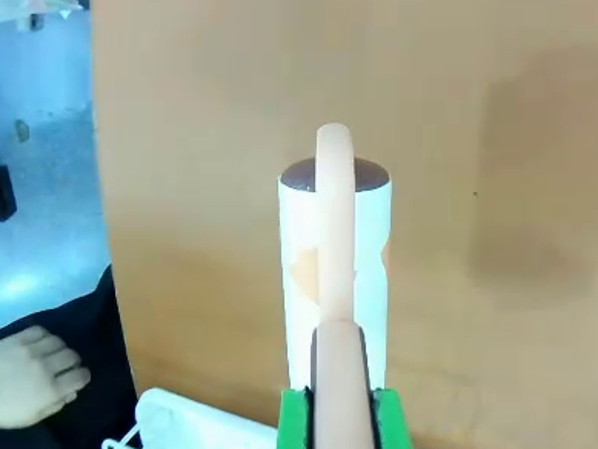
Straight-line distance, the surface at (22, 160) to the roller at (332, 263)?
[A] 38.5 cm [B] 97.1 cm [C] 61.1 cm [D] 154.2 cm
=> D
Let me know the depth of the roller at (332, 263).
[A] 32.4 cm [B] 18.9 cm
=> B
Of the surface at (22, 160) and the surface at (217, 425), which lies nearer to the camera?
[A] the surface at (22, 160) [B] the surface at (217, 425)
=> B
If you measured from the camera, would the surface at (109, 159) or the surface at (74, 159) be closer?
[A] the surface at (74, 159) [B] the surface at (109, 159)
=> B
Along the viewing direction, how far away is the surface at (392, 77)?
[A] 49.6 cm [B] 28.2 cm [C] 16.1 cm
=> B
For this image, determine the depth of the surface at (469, 437).
[A] 76.0 cm [B] 51.4 cm [C] 34.7 cm
=> C
how far away is the surface at (217, 425) from the surface at (109, 159)
[A] 21.1 cm [B] 4.6 cm [C] 9.9 cm [D] 45.3 cm
=> A
Find the distance between the surface at (171, 422) and the camera.
[A] 42.3 cm [B] 29.1 cm
=> A
